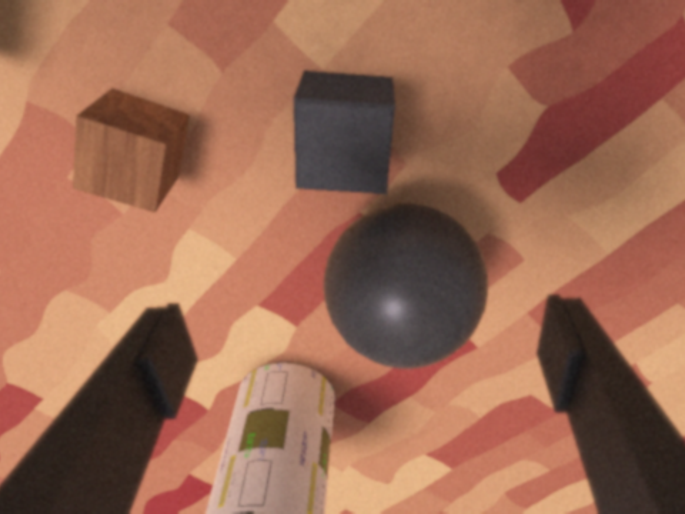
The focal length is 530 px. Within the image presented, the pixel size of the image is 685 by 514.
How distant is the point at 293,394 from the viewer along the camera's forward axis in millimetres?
269

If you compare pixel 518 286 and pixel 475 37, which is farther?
pixel 518 286

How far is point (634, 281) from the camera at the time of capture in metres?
0.248

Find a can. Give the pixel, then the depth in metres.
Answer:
[277, 444], 0.245 metres

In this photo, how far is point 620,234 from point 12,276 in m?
0.287

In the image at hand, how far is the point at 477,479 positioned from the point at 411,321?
0.721 feet

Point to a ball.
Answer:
(406, 286)

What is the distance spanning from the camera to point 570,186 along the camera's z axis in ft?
0.724

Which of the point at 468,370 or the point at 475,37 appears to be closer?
the point at 475,37

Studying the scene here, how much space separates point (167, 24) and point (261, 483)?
0.607ft

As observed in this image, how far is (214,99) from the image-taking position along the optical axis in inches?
8.22

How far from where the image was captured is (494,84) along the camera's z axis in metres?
0.198

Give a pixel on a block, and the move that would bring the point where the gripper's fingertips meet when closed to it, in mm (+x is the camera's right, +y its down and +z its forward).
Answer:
(343,132), offset (-4, -56, 73)

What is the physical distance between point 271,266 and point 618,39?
17.2cm

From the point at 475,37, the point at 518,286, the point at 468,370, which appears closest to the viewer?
the point at 475,37

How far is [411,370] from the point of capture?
11.46 inches

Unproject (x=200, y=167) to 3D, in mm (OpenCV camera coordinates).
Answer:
(-59, -37, 226)

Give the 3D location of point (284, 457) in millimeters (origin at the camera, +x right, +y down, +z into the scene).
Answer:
(-26, 90, 240)

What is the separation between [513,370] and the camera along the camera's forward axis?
288 millimetres

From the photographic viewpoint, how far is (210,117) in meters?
0.213
